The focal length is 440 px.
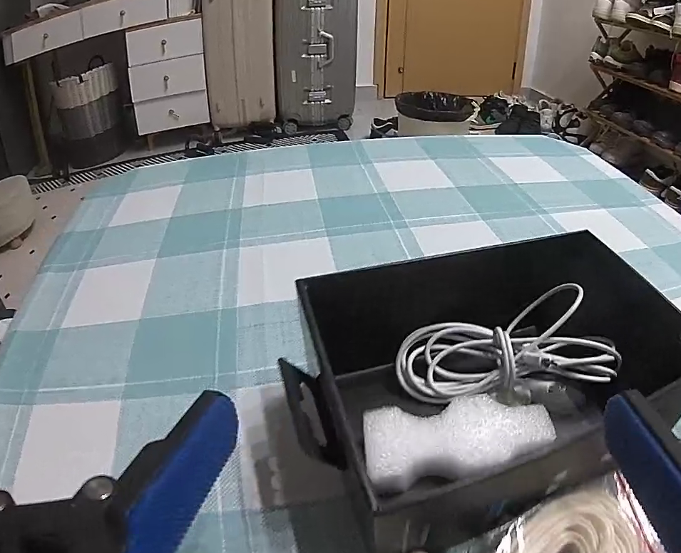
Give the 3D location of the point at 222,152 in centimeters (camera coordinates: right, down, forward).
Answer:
(-50.6, -51.0, 174.5)

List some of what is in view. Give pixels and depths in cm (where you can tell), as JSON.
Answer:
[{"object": "black open box", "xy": [605, 298], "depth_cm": 22.1}, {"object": "drawer desk", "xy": [160, 49], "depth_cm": 155.3}, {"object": "shoe rack", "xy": [674, 42]}, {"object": "coiled white cable", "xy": [495, 355]}]

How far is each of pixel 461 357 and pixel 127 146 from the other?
206.4 cm

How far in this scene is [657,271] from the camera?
316mm

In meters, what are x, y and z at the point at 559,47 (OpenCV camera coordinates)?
(1.182, -1.311, 2.001)

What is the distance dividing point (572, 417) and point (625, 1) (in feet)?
5.652

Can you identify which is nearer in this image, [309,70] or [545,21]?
[309,70]

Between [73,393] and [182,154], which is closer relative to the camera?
[73,393]

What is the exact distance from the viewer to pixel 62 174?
1.737 metres

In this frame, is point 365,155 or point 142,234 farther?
point 365,155

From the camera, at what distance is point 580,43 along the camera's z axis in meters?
1.813

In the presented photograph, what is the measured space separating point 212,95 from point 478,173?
157.4 cm

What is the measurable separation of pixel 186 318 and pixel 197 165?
0.948 feet

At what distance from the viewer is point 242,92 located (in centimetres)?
173.4

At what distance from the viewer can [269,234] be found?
0.379 metres

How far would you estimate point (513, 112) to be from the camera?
1805 mm

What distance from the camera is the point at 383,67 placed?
222.4 cm

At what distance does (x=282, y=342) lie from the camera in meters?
0.275
